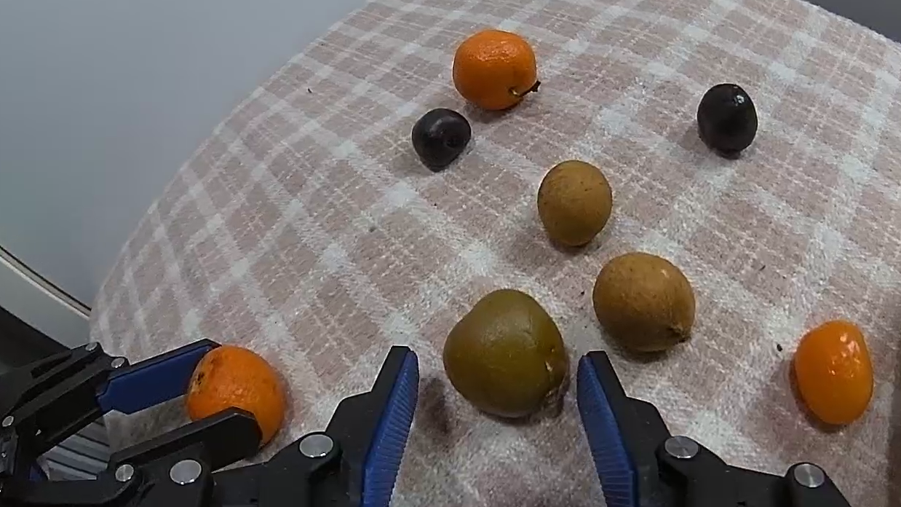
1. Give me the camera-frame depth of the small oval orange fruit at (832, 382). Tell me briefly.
About 0.087 m.
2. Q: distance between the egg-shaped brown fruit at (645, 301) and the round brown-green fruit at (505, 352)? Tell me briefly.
The distance is about 0.038 m.
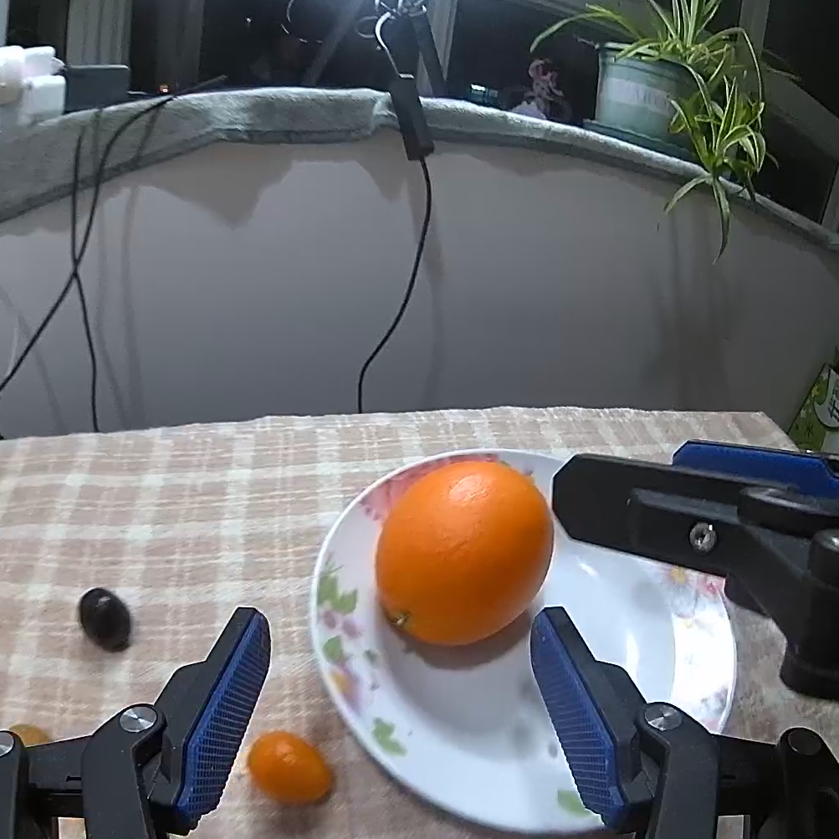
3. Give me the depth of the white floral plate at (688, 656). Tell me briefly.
About 0.185 m.
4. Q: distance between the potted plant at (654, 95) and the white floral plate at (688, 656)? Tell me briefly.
The distance is about 0.518 m.
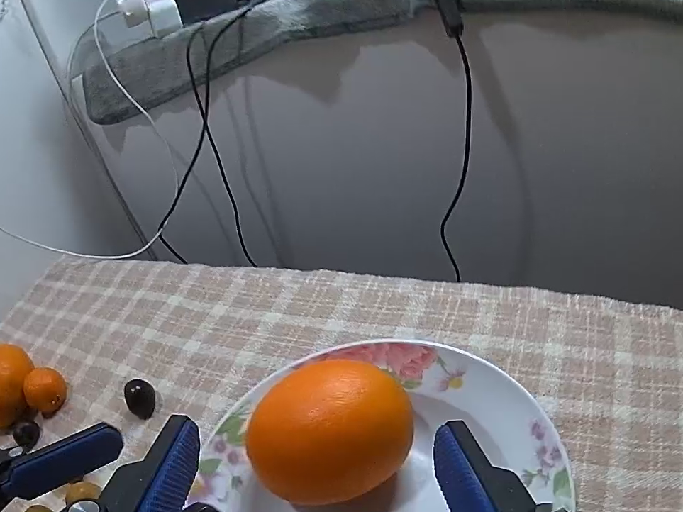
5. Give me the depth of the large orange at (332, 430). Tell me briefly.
About 0.168 m.
